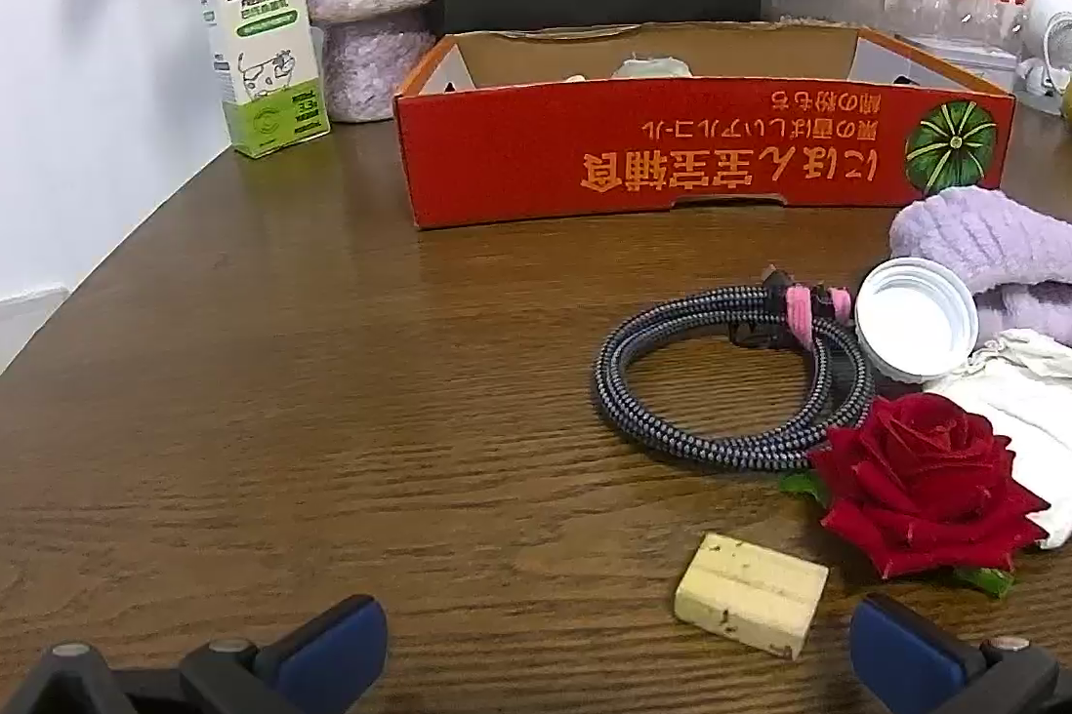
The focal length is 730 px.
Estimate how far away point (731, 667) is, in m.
0.159
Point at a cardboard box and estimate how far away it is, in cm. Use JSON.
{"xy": [788, 112], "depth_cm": 33.0}
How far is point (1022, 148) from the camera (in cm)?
48.8
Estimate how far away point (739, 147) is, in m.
0.341
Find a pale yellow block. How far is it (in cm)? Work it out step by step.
Position in the image: (756, 597)
Opposite edges: (687, 571), (812, 615)
Size in pixels = √((812 - 687)² + (615 - 571)²) = 133 px
Physical size ≈ 3.1 cm
Distance = focal length · physical size / size in pixels = 730 · 3.1 / 133 = 17.0 cm
